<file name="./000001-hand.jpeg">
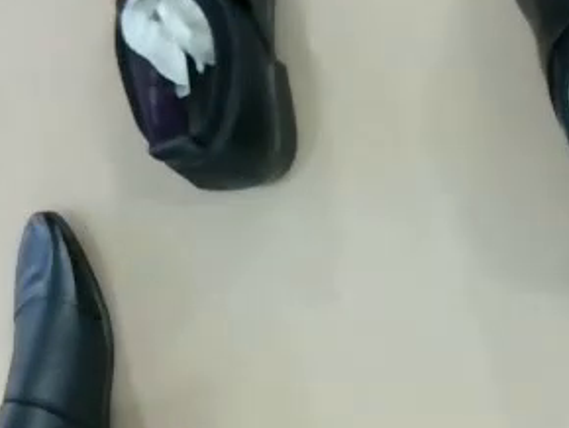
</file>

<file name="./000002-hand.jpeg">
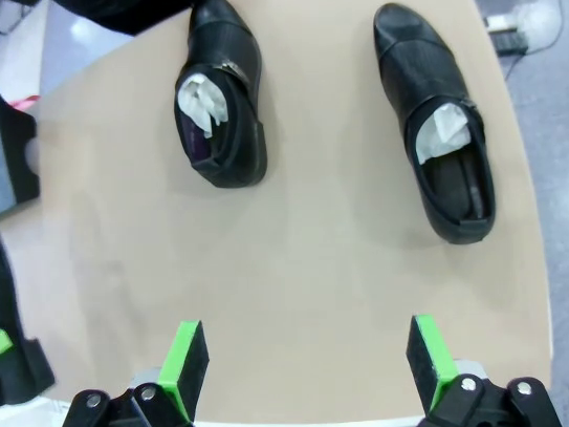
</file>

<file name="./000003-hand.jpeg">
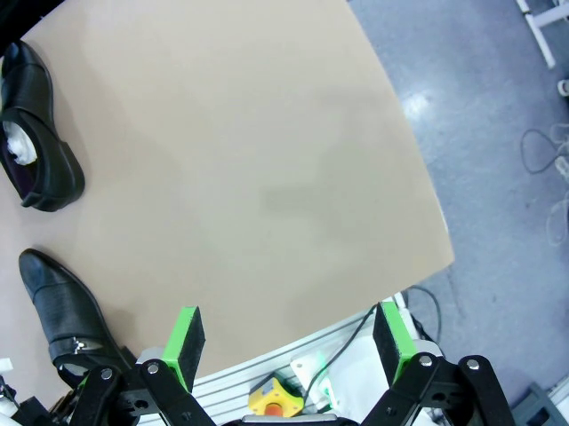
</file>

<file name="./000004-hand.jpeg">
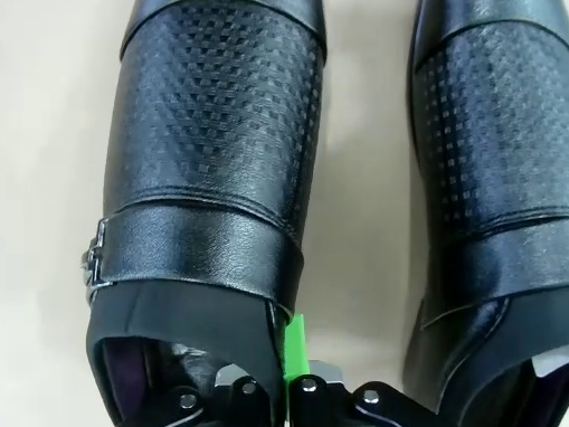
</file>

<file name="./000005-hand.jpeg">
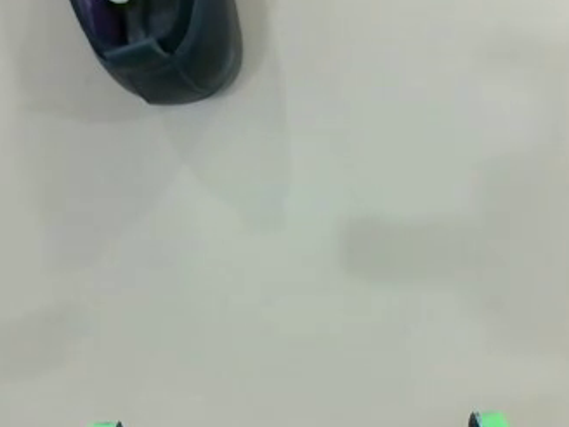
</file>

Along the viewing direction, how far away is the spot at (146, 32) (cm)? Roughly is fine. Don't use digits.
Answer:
Twenty-nine centimetres.
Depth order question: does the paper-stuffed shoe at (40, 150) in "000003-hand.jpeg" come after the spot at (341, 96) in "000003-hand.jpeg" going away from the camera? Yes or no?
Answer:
No.
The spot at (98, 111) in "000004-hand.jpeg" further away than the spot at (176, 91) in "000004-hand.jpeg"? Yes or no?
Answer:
Yes.
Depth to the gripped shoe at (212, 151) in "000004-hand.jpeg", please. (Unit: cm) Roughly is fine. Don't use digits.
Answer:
Eleven centimetres.
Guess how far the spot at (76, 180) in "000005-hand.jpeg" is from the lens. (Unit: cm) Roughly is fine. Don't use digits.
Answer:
Thirty-nine centimetres.
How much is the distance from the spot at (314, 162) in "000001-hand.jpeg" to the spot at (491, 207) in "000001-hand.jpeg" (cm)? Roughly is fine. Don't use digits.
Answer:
Eleven centimetres.
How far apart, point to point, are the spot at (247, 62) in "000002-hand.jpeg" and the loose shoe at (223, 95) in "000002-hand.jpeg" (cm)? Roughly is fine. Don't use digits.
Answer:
Seven centimetres.
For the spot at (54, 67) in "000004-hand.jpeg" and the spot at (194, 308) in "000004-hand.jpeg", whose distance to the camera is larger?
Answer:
The spot at (54, 67) in "000004-hand.jpeg".
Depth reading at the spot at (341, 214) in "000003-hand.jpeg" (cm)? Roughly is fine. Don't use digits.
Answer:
Thirty-nine centimetres.
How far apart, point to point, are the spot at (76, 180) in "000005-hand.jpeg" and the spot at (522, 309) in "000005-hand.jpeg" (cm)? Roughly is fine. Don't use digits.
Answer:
Twenty-nine centimetres.
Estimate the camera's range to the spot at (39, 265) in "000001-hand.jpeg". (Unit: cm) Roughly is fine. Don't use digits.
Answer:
Fifty centimetres.
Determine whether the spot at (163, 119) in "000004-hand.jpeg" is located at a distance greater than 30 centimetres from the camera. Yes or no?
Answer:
No.
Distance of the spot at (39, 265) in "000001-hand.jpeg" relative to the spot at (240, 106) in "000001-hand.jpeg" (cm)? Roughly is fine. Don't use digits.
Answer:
Twenty-one centimetres.
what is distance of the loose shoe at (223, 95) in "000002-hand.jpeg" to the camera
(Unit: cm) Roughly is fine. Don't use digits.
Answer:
Thirty-eight centimetres.
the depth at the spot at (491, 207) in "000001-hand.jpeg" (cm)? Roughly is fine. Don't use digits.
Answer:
Forty centimetres.
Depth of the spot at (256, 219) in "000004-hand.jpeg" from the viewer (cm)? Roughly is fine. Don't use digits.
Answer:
Eleven centimetres.
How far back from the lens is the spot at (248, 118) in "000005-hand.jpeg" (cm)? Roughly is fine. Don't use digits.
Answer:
Thirty-seven centimetres.
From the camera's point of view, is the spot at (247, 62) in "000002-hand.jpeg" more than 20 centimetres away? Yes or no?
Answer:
Yes.
